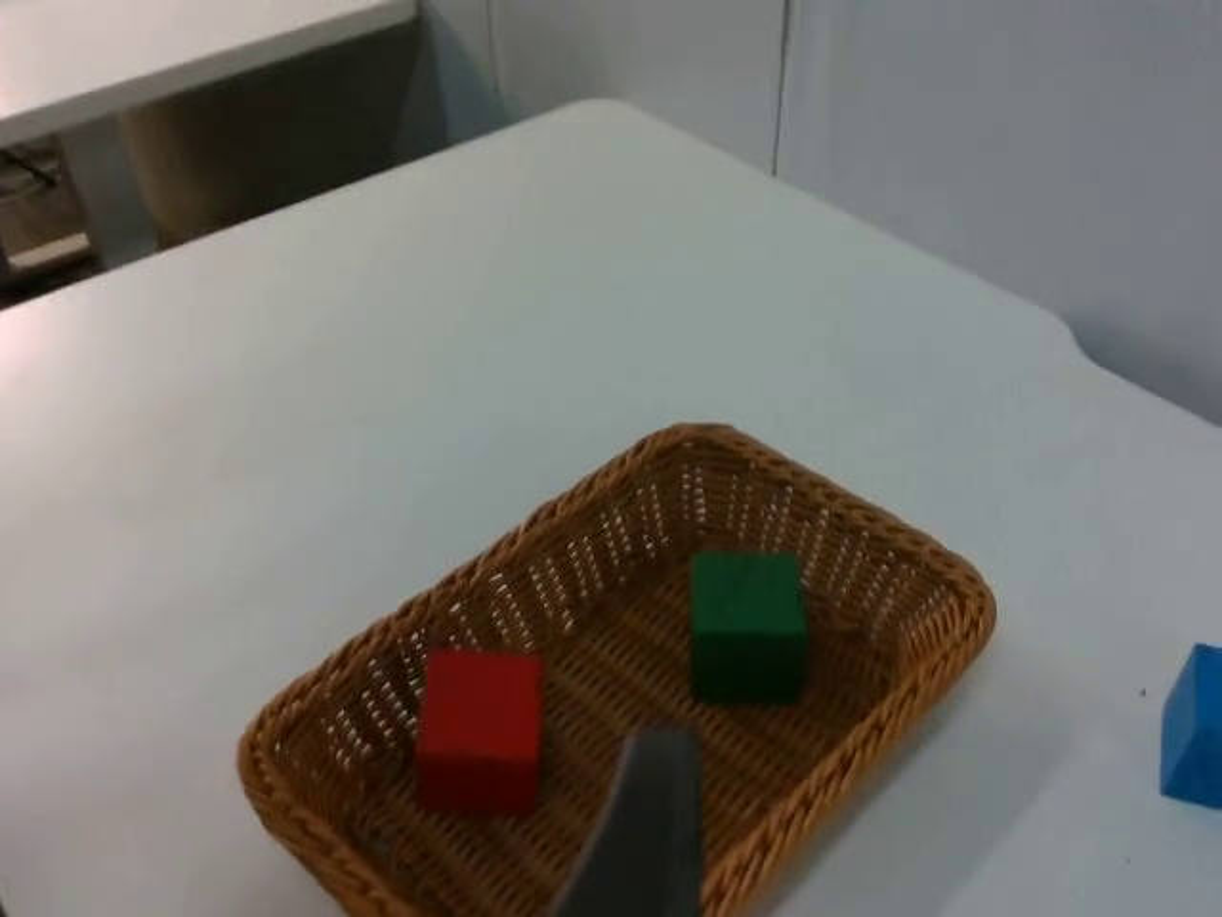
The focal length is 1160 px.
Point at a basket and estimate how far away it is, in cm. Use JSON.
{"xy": [583, 587], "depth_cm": 57.5}
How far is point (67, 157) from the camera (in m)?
1.19
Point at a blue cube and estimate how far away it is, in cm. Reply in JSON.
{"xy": [1194, 705], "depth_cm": 48.9}
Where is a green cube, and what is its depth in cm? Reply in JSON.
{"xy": [749, 621], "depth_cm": 50.5}
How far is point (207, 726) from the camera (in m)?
0.54
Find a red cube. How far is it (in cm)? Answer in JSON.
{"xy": [482, 707], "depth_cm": 47.4}
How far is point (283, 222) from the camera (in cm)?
88.9
